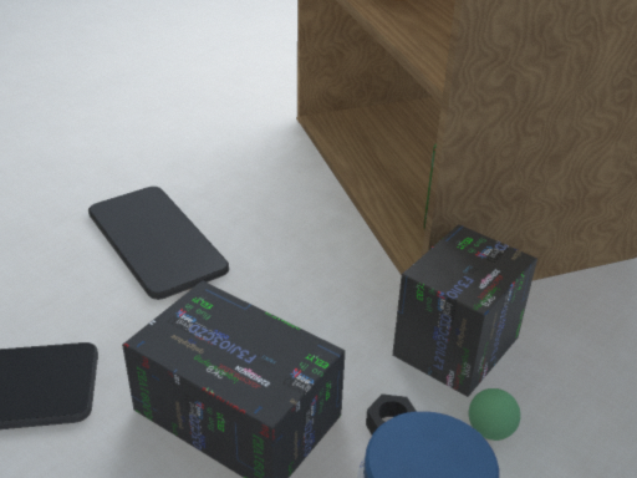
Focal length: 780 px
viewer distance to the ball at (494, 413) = 21 inches.
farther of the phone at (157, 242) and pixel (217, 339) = The phone at (157, 242).
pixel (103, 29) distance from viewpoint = 44 inches.
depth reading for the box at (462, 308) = 21 inches.
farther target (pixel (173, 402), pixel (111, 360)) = Pixel (111, 360).
